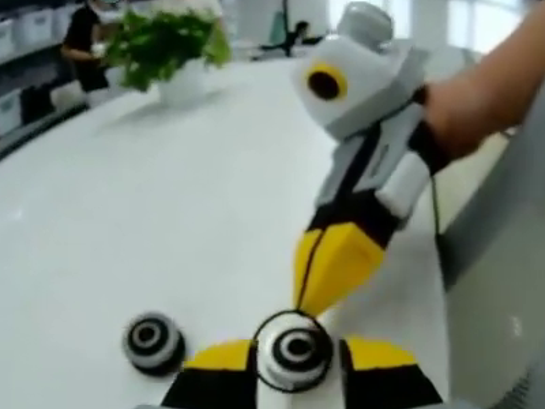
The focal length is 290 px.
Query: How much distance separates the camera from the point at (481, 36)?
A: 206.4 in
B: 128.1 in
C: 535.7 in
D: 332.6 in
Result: B
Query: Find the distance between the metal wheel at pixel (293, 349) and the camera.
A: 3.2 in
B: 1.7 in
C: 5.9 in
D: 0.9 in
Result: C
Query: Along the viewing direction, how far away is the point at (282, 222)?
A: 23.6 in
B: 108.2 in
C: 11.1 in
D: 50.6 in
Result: C
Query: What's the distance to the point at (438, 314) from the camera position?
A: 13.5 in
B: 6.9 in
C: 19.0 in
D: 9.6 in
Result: B
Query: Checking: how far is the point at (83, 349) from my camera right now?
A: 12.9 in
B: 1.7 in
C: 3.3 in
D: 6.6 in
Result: D
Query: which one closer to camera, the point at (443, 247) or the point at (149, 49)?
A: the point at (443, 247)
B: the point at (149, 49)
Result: A
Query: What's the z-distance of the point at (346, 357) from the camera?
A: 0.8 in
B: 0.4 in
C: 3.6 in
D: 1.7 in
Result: C
